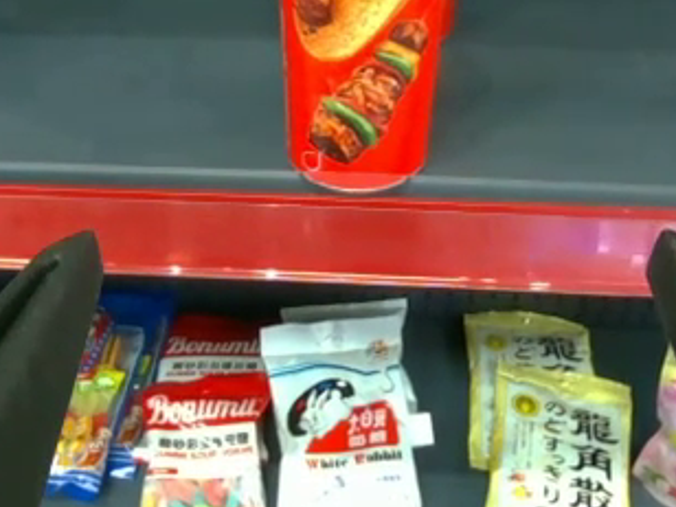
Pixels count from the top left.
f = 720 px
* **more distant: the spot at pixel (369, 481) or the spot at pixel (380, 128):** spot at pixel (369, 481)
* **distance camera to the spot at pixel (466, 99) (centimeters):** 38
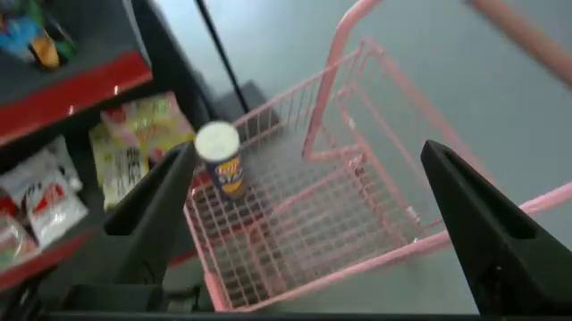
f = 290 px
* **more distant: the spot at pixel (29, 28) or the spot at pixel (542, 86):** spot at pixel (542, 86)
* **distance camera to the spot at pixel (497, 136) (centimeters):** 133
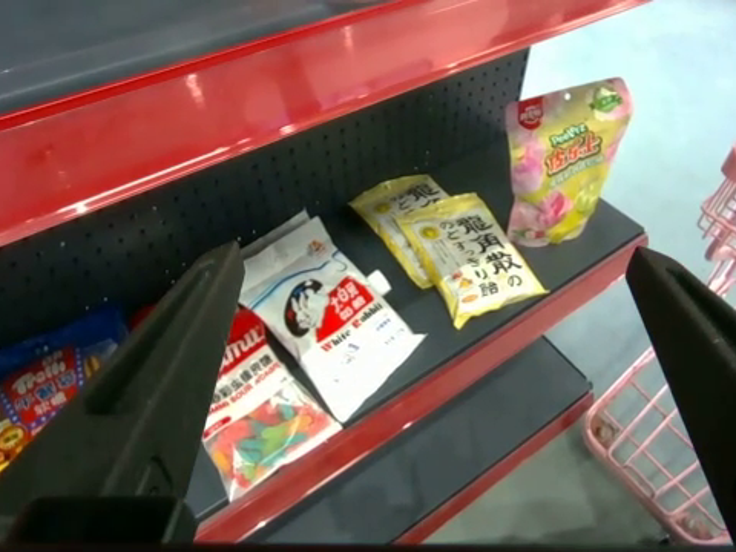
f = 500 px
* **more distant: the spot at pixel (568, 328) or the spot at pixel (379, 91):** spot at pixel (568, 328)
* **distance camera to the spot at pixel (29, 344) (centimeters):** 58
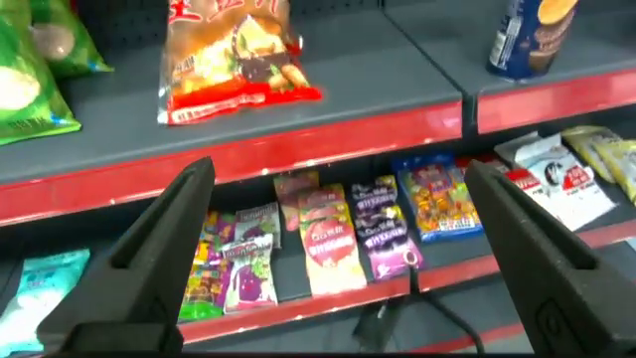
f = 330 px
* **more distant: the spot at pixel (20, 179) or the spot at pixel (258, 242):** spot at pixel (258, 242)
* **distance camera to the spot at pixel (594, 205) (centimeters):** 72
